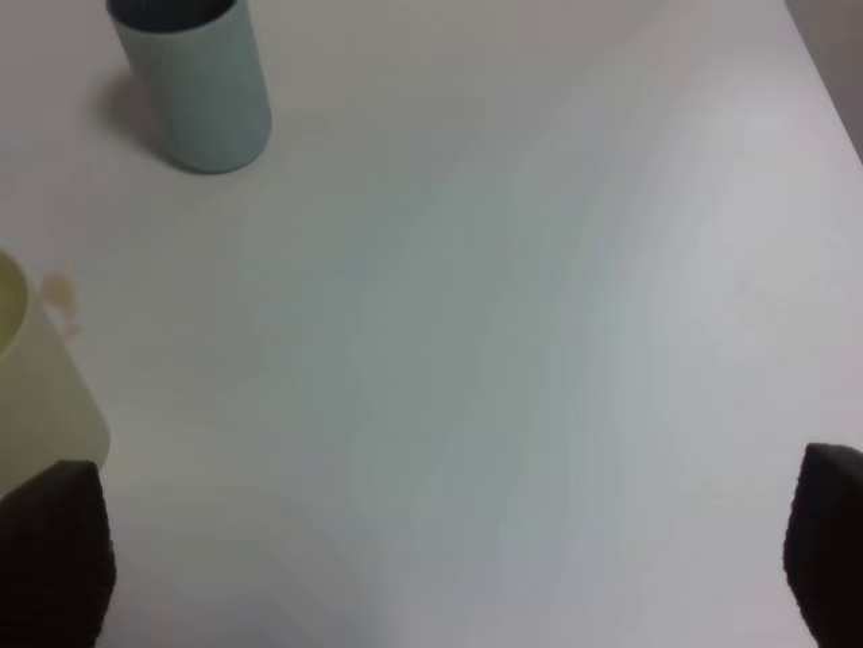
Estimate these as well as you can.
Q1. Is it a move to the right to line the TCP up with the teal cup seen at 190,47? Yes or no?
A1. No

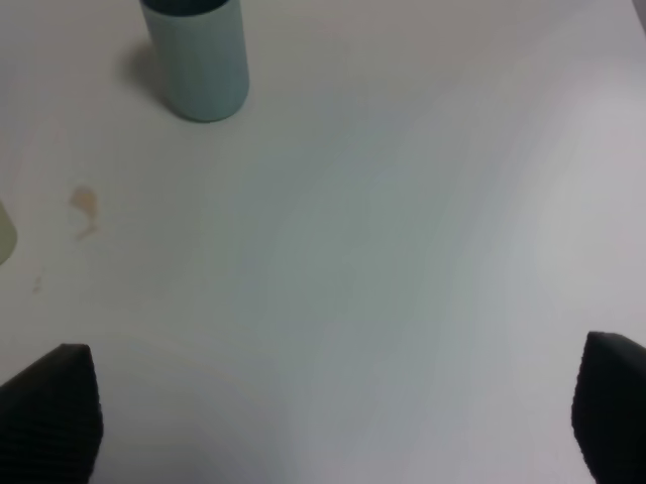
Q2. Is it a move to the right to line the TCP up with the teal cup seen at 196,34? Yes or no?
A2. No

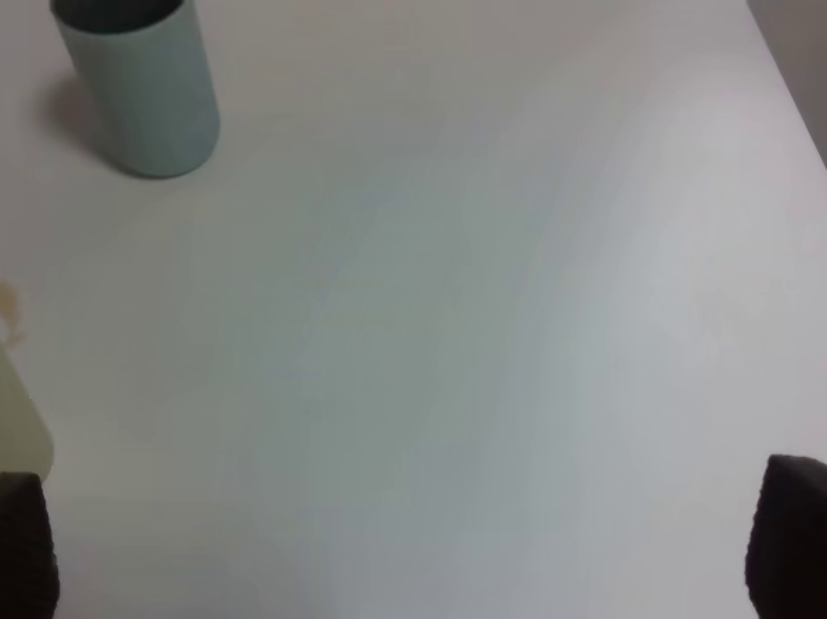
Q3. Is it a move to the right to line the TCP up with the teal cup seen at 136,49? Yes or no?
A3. No

